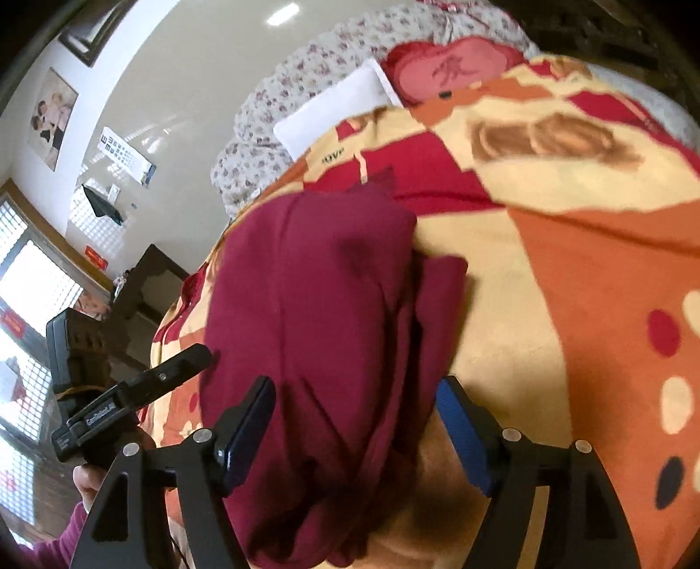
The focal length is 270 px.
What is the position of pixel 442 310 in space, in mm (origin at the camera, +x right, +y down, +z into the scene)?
(50, 0, 142)

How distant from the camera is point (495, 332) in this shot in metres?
0.14

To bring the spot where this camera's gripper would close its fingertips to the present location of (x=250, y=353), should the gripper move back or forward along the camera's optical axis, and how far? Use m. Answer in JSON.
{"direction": "forward", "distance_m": 0.043}

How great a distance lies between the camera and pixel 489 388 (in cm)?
13.2

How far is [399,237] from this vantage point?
0.481ft

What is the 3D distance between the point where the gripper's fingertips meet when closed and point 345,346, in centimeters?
2.0

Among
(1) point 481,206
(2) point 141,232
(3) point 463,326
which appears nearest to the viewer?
(3) point 463,326

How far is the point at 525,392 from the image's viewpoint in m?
0.12

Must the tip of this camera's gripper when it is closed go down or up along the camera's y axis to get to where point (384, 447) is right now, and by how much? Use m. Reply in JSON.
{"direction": "down", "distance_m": 0.032}

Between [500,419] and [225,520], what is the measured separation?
0.13 meters

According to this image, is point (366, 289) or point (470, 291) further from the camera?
point (470, 291)

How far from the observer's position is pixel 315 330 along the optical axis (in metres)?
0.15

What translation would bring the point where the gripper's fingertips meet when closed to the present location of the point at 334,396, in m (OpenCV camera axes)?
(-0.010, 0.008, 0.004)

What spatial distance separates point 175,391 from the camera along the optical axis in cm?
38.0

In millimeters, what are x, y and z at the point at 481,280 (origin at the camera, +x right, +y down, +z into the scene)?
(84, -20, 161)

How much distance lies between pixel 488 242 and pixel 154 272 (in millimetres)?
1972

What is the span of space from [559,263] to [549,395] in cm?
9.0

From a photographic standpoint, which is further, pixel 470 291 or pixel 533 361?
pixel 470 291

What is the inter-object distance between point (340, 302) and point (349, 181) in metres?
0.32

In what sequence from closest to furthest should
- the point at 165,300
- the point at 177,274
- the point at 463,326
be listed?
the point at 463,326 → the point at 177,274 → the point at 165,300

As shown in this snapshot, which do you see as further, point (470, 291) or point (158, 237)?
point (158, 237)

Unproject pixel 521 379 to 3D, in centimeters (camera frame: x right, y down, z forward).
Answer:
(9.5, 3.8, 12.6)

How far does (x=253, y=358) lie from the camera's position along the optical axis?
0.556 feet

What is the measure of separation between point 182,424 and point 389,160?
501 millimetres

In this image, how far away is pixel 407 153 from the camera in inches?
13.07

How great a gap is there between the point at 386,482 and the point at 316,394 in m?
0.07

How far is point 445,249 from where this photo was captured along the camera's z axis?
179 mm
